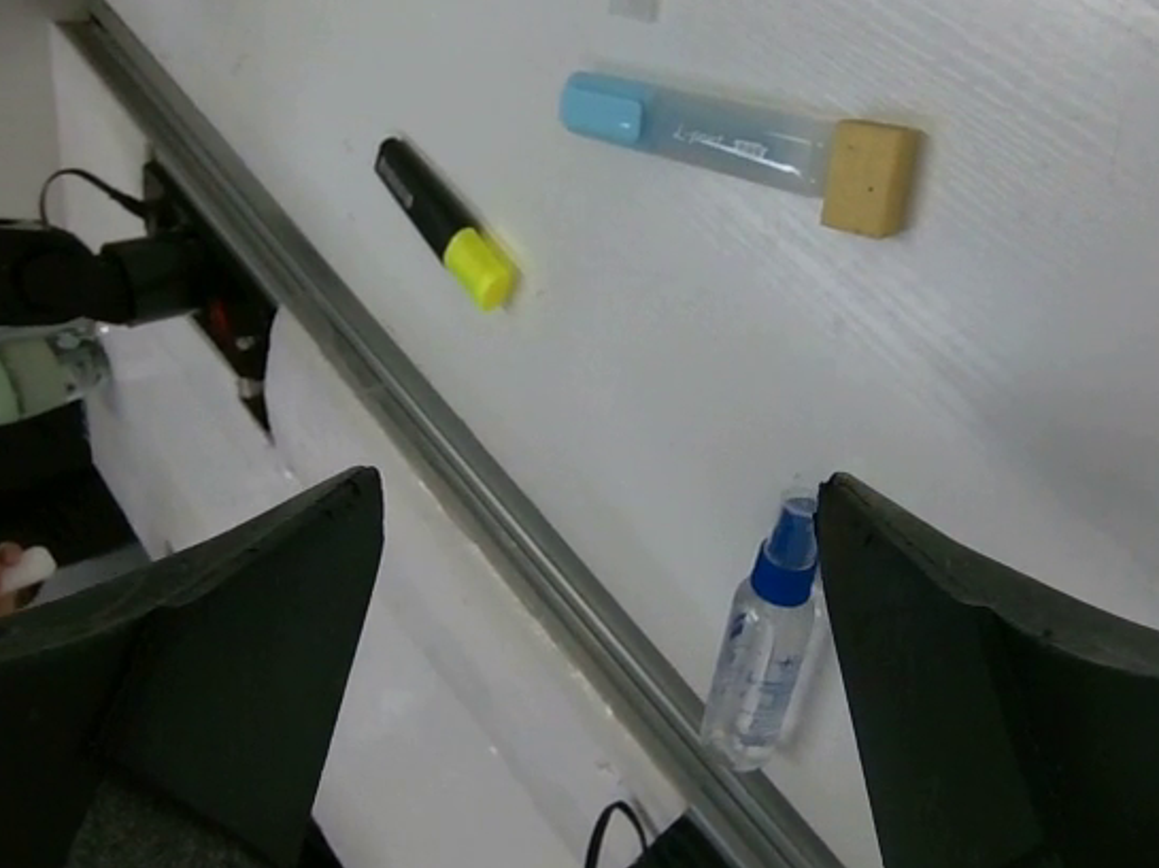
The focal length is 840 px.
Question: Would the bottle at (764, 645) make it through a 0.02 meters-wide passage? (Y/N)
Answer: N

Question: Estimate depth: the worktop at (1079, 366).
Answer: 0.234 meters

